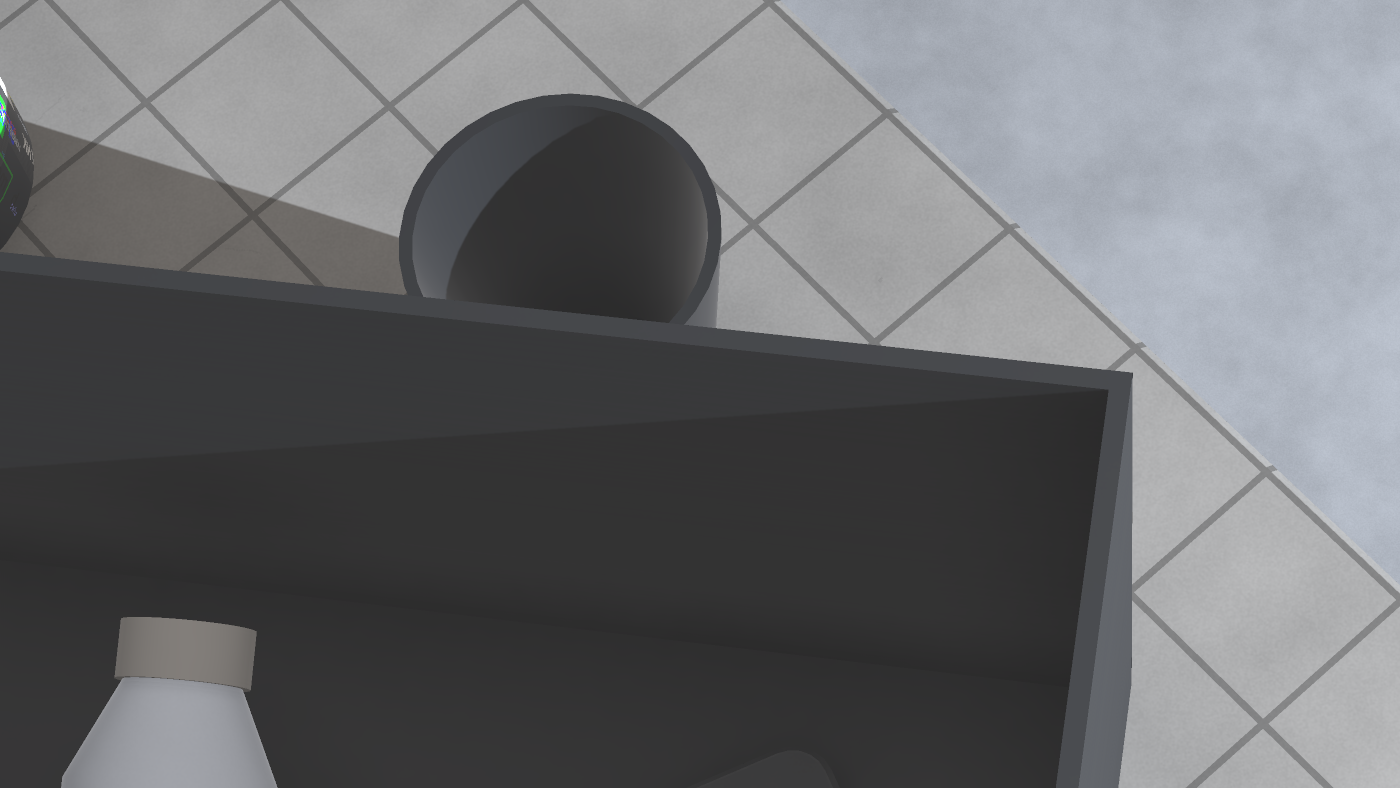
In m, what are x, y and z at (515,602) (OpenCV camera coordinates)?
(-0.043, 0.048, 0.916)

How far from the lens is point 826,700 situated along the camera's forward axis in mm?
913

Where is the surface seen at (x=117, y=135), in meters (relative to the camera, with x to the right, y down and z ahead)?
(-0.146, -0.065, 0.996)

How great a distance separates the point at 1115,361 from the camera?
944 mm

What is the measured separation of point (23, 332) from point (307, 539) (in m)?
0.108

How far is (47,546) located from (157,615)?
0.030 m

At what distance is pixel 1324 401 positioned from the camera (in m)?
1.910

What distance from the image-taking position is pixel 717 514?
846mm

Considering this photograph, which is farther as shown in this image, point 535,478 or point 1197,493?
point 1197,493

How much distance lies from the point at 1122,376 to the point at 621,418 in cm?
10.9

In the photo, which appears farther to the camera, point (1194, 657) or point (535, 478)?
point (1194, 657)

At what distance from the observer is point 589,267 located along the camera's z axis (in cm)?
94.1

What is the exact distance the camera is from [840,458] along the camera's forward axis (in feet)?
2.649

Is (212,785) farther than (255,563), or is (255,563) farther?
(255,563)

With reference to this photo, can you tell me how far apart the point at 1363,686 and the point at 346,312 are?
0.266 meters

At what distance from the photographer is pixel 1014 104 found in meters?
1.993

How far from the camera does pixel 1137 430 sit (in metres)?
0.936

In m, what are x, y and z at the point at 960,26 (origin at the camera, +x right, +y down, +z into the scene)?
(0.132, -0.186, 2.014)

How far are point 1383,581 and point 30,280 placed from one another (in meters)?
0.322

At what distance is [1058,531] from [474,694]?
0.542ft

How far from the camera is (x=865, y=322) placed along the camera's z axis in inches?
37.59
